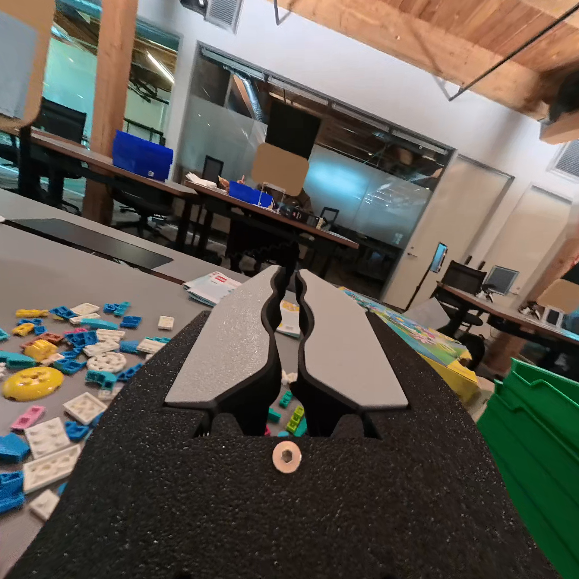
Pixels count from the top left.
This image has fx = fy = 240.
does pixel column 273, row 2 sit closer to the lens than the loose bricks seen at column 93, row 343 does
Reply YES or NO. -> NO
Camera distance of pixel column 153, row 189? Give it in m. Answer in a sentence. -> Pixel column 153, row 189 sits 1.602 m from the camera.
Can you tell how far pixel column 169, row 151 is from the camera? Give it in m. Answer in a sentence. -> Relative to the camera, pixel column 169, row 151 sits at a depth of 1.739 m.
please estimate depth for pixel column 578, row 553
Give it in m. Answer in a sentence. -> Relative to the camera, pixel column 578, row 553 sits at a depth of 0.148 m.
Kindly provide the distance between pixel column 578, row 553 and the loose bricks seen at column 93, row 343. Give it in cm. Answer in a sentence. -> In the real scene, pixel column 578, row 553 and the loose bricks seen at column 93, row 343 are separated by 38.9 cm, point to point.
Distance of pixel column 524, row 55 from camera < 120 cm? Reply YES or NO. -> NO
